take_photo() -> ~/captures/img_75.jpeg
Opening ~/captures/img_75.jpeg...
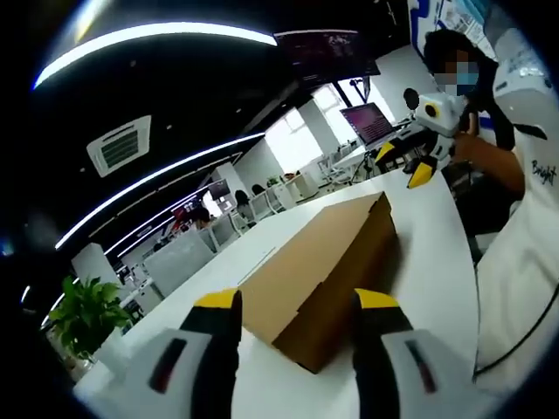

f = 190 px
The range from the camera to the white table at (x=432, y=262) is 204 millimeters.
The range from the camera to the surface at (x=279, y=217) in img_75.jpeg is 1078 millimeters.
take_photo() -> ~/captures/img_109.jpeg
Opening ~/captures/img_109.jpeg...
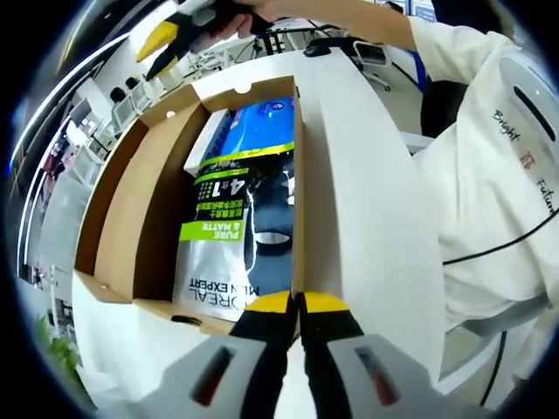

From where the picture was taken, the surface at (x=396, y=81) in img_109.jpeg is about 1483 millimeters away.
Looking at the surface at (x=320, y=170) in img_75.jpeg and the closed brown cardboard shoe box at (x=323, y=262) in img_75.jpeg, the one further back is the surface at (x=320, y=170) in img_75.jpeg.
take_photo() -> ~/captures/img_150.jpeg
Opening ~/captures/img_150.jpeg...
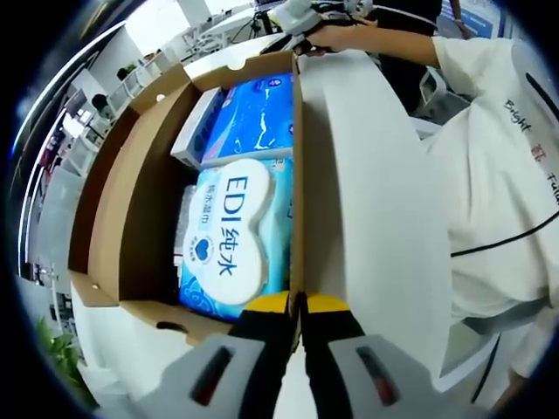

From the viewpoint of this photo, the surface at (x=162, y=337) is 164 millimeters away.
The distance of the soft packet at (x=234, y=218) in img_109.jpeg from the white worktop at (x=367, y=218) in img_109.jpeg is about 142 millimeters.
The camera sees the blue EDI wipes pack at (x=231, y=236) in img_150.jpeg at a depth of 124 millimeters.
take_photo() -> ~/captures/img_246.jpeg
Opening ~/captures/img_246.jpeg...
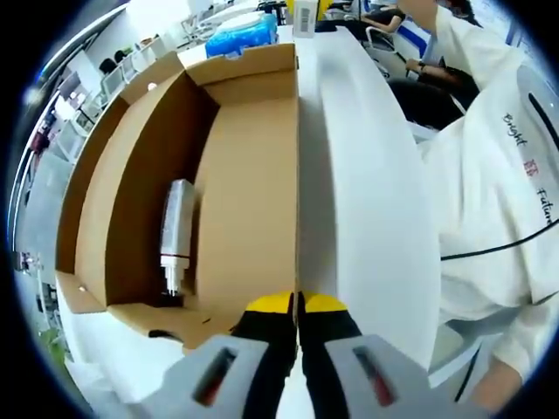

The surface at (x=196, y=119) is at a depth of 214 millimeters.
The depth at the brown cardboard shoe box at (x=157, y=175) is 155 millimeters.
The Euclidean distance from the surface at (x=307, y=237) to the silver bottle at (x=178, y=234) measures 126 millimeters.
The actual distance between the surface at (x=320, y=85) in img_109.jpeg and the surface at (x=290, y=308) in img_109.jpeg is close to 419 millimeters.
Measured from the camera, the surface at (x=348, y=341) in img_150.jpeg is 60 millimeters away.
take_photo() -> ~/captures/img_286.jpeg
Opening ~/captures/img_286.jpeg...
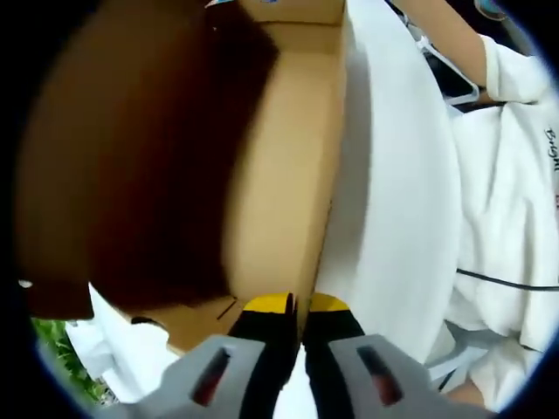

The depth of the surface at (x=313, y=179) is 155 millimeters.
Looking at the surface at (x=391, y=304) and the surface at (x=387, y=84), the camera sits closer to the surface at (x=391, y=304).
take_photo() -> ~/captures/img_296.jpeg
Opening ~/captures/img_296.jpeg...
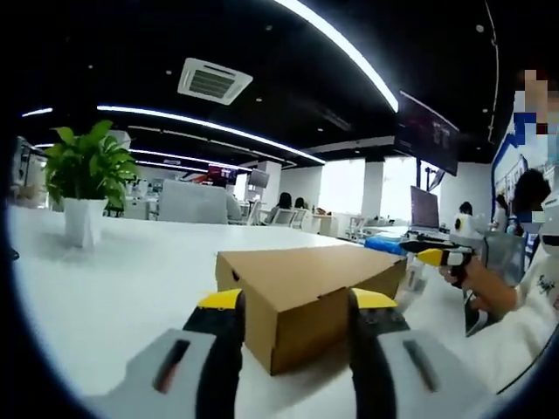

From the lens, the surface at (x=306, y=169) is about 6034 millimeters away.
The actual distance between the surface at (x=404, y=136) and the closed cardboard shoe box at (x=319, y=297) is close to 951 millimeters.
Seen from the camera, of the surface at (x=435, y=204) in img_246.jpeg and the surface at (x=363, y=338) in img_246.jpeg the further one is the surface at (x=435, y=204) in img_246.jpeg.
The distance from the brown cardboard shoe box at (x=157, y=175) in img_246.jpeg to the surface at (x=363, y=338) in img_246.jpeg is 216 millimeters.
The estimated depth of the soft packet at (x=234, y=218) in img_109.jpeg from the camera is 149 millimeters.
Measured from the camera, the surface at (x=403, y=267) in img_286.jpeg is 136 millimeters away.
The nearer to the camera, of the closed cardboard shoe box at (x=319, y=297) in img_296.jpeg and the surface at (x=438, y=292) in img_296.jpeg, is the closed cardboard shoe box at (x=319, y=297) in img_296.jpeg.
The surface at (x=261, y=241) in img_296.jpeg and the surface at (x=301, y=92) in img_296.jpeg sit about 2799 millimeters from each other.
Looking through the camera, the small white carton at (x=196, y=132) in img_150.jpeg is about 171 millimeters away.
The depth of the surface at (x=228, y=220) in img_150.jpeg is 128 millimeters.
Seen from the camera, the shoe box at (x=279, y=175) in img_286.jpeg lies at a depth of 157 millimeters.
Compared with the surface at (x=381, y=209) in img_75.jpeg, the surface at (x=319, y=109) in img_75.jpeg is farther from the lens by 3826 millimeters.
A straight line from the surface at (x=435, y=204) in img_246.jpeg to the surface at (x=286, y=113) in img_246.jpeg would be 221 millimeters long.
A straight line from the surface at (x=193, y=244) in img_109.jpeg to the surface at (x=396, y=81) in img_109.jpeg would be 2419 millimeters long.
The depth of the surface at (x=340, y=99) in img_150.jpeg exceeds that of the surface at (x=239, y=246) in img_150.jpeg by 115 millimeters.
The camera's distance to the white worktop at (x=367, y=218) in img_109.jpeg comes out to 198 millimeters.
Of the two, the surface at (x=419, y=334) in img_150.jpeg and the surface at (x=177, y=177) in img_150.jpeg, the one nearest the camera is the surface at (x=419, y=334) in img_150.jpeg.
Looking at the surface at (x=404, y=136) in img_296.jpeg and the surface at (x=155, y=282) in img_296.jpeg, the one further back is the surface at (x=404, y=136) in img_296.jpeg.
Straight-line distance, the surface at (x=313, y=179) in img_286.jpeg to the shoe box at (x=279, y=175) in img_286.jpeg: 29 millimeters.
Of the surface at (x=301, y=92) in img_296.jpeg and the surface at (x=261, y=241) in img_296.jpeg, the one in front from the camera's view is the surface at (x=261, y=241) in img_296.jpeg.
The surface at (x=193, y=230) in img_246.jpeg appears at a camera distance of 181 millimeters.
